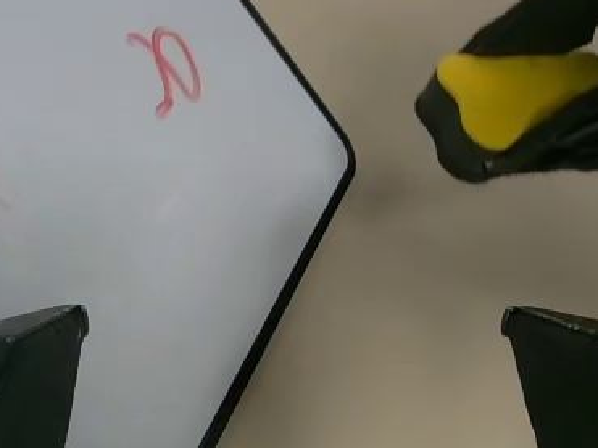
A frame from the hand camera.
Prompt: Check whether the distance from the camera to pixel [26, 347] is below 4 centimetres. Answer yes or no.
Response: No.

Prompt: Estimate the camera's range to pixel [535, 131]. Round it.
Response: 18 centimetres.

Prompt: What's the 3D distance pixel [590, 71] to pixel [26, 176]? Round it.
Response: 17 centimetres.

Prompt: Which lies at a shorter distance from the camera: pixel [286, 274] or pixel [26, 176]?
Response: Pixel [26, 176].

